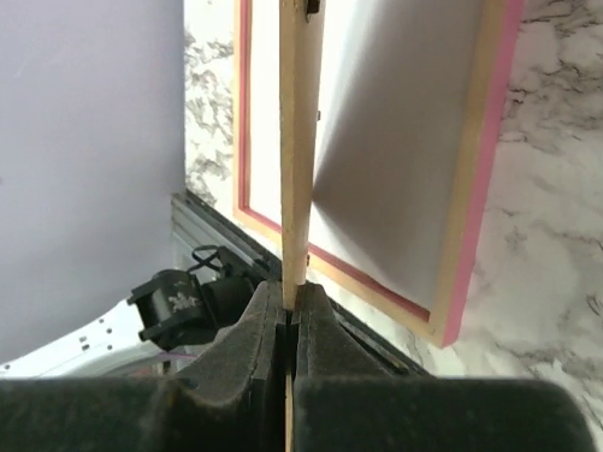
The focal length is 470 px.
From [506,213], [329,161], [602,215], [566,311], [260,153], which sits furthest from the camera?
[260,153]

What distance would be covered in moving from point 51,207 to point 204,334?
353 mm

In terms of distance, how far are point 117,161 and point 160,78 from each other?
148mm

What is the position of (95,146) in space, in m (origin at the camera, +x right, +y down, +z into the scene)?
(-0.315, -0.123, 0.730)

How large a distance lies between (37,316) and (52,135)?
300 millimetres

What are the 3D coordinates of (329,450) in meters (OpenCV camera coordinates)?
(0.002, 0.015, 0.031)

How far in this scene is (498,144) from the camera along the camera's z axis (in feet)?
1.015

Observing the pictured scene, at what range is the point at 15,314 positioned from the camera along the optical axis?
0.754m

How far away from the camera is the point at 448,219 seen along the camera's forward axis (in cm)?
33.0

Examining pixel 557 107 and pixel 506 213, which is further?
pixel 506 213

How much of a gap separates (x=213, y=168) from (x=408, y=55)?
0.390 meters

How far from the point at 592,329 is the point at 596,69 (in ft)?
0.499

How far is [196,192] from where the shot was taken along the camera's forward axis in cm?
75.3

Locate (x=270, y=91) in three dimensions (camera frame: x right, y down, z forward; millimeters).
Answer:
(-34, -147, 520)

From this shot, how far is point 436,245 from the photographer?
0.367 metres

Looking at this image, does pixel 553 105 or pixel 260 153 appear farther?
pixel 260 153

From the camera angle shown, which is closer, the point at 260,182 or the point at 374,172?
the point at 374,172

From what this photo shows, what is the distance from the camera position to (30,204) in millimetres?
710

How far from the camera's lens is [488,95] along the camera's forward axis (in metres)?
0.295

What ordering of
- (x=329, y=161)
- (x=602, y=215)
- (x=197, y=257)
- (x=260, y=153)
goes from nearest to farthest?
(x=602, y=215)
(x=329, y=161)
(x=260, y=153)
(x=197, y=257)

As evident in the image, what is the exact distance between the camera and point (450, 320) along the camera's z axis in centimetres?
34.7

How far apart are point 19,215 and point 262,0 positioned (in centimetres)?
48.2

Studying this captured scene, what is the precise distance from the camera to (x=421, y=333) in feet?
1.214
